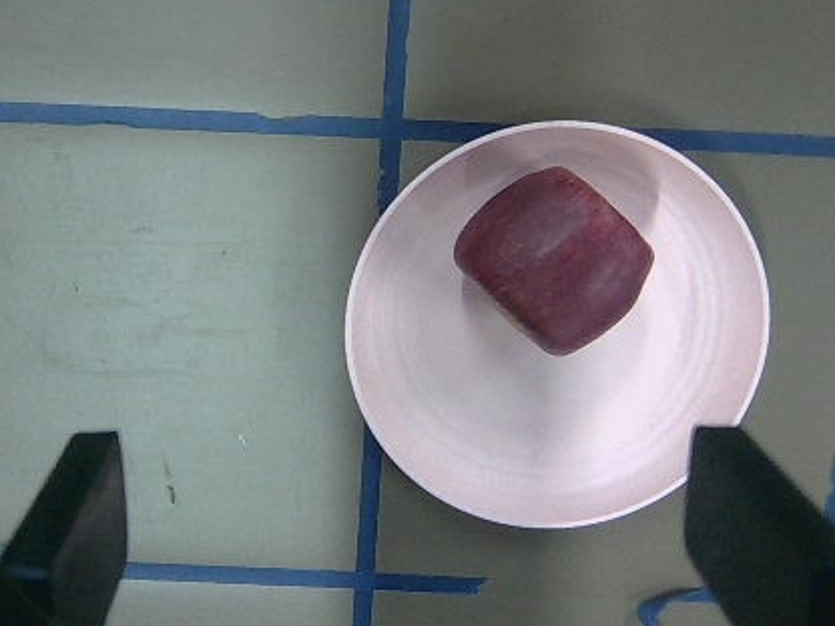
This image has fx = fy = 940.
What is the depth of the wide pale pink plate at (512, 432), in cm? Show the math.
Real size ≈ 19.7 cm
Opposite edges: (406, 473), (705, 175)
Apparent size = √((705 − 406)² + (473 − 175)²) = 422 px
Distance from the camera = focal length × real size / apparent size = 940 × 19.7 / 422 = 43.9 cm
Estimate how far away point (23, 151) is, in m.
0.454
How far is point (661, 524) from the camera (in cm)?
48.9
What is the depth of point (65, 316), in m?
0.470
